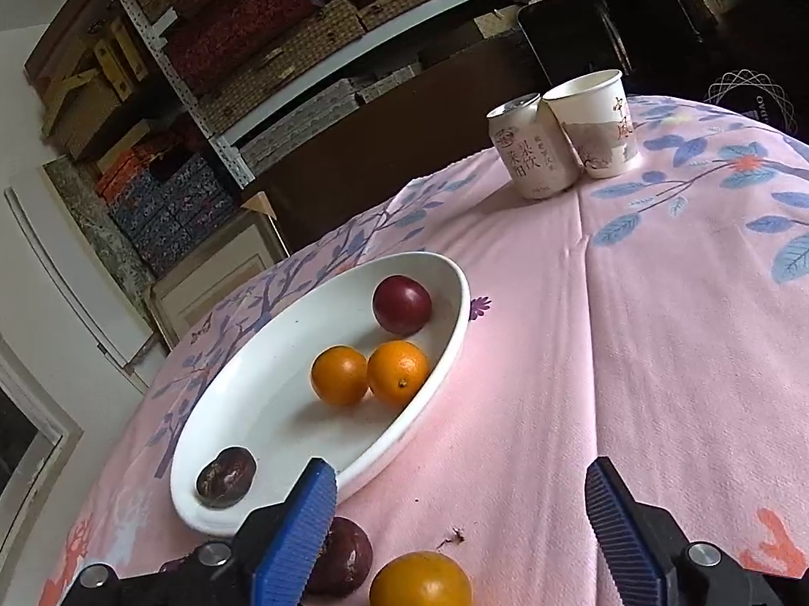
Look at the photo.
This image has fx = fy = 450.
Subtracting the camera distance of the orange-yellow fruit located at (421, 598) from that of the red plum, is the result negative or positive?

positive

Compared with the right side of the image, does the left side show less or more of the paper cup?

less

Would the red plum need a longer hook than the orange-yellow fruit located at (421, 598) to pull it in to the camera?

yes

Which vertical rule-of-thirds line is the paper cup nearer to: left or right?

right

